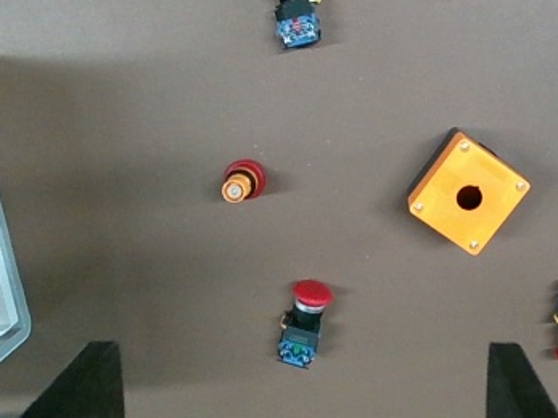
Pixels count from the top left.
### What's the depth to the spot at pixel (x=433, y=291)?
59.9 cm

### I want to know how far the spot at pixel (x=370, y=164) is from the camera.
57.4 cm

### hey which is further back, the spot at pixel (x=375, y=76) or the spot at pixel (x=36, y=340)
the spot at pixel (x=36, y=340)

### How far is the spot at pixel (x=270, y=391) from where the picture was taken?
65.7 cm

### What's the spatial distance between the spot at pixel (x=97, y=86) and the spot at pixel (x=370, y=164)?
26.5 cm

